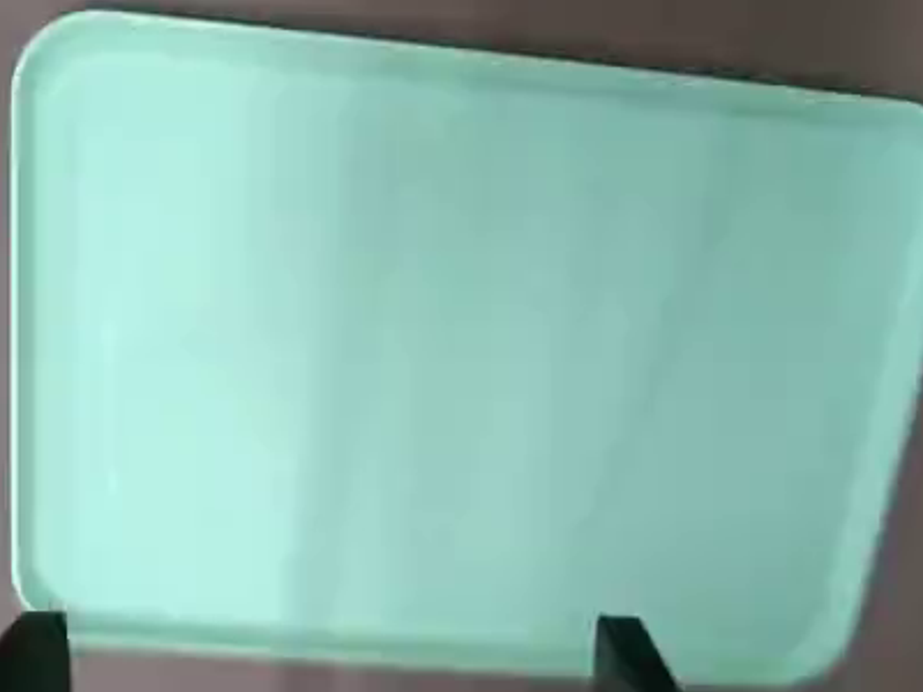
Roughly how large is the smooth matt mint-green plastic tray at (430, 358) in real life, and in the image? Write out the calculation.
True span ≈ 39.3 cm
Edge pixels: (14, 318), (912, 405)
Span in the image = √((912 - 14)² + (405 - 318)²) = 902 px
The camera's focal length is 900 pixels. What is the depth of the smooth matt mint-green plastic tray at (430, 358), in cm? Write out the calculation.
Distance = focal length · true span / span in the image = 900 · 39.3 / 902 = 39.2 cm
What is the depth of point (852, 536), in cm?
41.2
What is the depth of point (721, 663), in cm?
42.7
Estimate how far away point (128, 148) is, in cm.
35.8
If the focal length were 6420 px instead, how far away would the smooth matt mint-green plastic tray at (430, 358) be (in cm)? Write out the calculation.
Distance = focal length · true span / span in the image = 6420 · 39.3 / 902 = 279.7 cm
